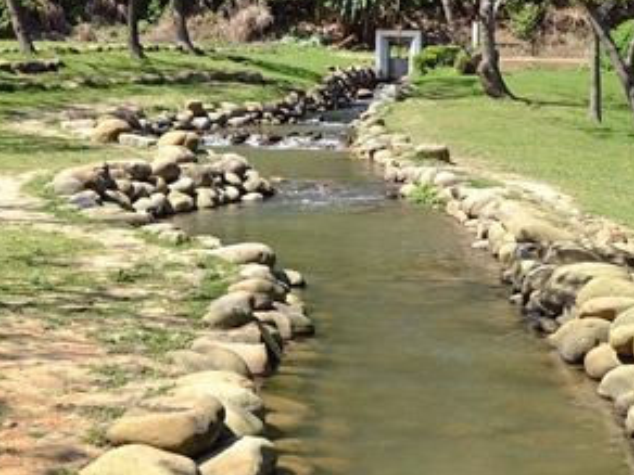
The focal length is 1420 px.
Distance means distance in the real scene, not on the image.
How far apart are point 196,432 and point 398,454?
4.84 ft

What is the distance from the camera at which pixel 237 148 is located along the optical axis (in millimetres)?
24754

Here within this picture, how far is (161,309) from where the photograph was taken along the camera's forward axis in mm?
11061

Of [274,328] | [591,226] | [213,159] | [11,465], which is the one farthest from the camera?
[213,159]

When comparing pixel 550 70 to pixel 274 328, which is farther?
pixel 550 70

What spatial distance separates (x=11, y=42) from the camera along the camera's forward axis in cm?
4025

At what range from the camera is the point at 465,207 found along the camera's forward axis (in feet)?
58.1

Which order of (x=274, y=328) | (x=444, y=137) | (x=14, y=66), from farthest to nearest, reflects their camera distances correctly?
1. (x=14, y=66)
2. (x=444, y=137)
3. (x=274, y=328)

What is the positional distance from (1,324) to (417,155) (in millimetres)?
12463

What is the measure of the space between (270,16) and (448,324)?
3757 cm

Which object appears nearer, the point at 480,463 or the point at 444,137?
the point at 480,463

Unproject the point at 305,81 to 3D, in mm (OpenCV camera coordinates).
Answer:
(-299, -3916, 35579)

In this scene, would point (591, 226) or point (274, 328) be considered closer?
point (274, 328)

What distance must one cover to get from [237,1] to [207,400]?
41.8m

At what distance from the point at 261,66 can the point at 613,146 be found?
14.5 metres

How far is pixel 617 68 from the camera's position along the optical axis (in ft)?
85.4

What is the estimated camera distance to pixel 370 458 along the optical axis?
868cm

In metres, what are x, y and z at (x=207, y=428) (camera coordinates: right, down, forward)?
(-0.62, 1.07, 8.01)

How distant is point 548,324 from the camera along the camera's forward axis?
12111 mm

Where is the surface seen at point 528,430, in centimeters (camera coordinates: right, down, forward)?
(139, 127, 939)

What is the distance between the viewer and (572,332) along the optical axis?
11213 millimetres

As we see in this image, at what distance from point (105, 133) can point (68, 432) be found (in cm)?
1512

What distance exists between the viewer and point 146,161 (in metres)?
19.8
